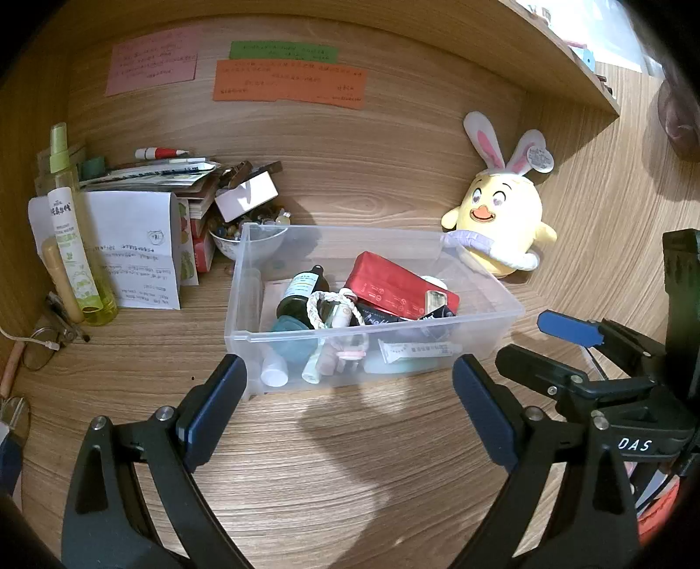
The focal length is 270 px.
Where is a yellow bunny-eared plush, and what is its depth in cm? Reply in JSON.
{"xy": [502, 206], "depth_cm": 34.2}
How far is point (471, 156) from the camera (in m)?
0.41
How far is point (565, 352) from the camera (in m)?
0.28
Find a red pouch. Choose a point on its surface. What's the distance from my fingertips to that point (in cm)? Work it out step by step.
Where the fingertips would meet: pixel (350, 355), depth ≈ 13.1 cm
Red pouch: pixel (377, 281), depth ≈ 28.9 cm
Ahead = object depth - fingertip depth = 28.9 - 13.1 = 15.8 cm
Right of the fingertips ≈ 2.9 cm
Down from the fingertips ≈ -3.8 cm
Total distance = sqrt(ahead^2 + right^2 + down^2) = sqrt(15.8^2 + 2.9^2 + (-3.8)^2) = 16.5 cm
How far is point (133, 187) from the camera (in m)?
0.18
